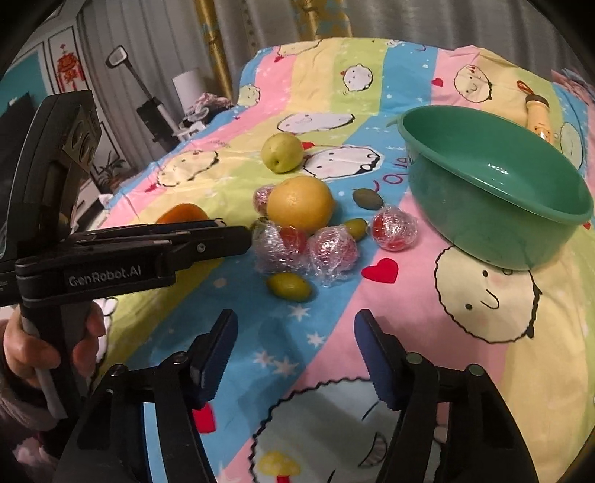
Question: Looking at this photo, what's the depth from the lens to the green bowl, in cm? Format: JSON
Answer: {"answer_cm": 21.2}

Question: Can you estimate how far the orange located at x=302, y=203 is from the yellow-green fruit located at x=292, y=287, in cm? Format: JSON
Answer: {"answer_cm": 6.7}

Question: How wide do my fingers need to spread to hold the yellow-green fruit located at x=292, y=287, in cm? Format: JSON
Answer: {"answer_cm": 1.8}

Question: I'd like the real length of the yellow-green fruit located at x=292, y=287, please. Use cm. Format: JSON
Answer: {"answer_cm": 3.3}

